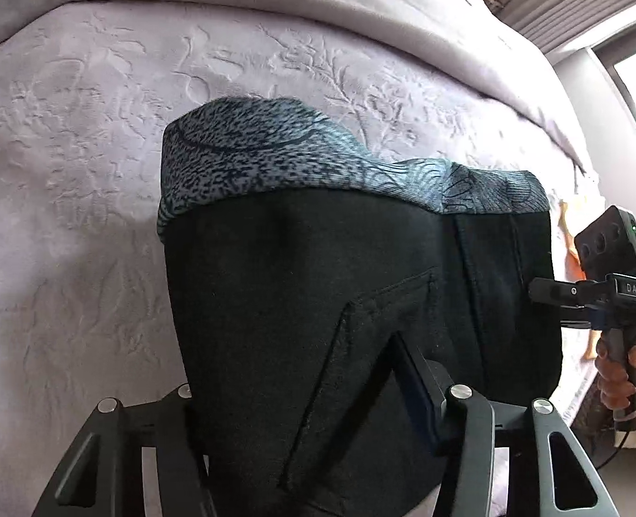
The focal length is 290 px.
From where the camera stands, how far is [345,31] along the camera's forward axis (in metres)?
0.234

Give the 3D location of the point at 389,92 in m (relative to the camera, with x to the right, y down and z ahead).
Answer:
(0.064, -0.150, 0.226)

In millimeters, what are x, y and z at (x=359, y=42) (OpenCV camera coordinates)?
(41, -221, 234)

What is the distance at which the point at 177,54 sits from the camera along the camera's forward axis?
0.525 ft

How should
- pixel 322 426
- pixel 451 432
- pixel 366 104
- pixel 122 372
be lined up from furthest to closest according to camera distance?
pixel 366 104 → pixel 122 372 → pixel 322 426 → pixel 451 432

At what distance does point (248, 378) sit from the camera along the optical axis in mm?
80

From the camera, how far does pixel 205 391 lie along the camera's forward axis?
0.075 meters

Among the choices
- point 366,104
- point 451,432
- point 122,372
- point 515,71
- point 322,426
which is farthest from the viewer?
point 515,71

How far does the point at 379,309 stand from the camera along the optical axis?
0.112m

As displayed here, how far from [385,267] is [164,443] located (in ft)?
0.336

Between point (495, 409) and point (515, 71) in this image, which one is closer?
point (495, 409)

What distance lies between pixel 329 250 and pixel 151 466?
160mm

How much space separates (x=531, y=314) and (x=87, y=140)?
30.5 cm

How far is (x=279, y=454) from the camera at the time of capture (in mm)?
77

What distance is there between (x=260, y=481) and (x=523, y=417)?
0.275 feet

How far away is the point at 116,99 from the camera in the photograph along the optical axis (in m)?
0.136

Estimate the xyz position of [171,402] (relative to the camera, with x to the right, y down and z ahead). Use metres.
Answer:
(-0.046, 0.044, 0.074)

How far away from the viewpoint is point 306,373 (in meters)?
0.090

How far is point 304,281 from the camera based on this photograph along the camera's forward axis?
0.095 metres

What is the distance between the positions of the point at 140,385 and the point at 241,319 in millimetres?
100

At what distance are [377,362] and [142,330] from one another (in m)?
0.121

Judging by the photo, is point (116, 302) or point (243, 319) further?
point (116, 302)
